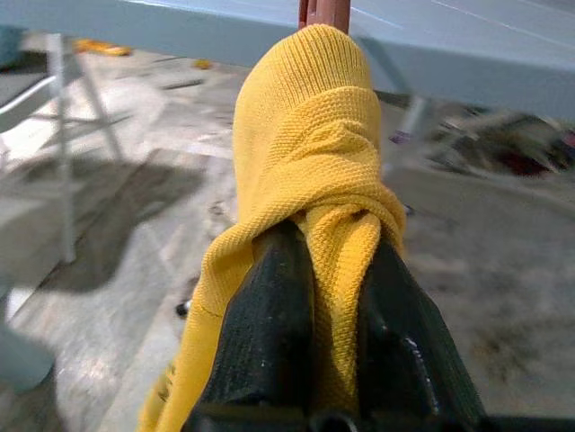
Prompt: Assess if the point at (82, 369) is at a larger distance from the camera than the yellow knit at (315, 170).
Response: Yes

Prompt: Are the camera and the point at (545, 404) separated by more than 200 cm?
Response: No

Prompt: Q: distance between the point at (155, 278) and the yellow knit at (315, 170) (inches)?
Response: 38 in

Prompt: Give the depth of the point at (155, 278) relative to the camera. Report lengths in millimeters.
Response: 949 mm

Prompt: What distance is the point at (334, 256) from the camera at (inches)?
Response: 3 in

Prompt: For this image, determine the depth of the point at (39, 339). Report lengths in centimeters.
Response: 81 cm

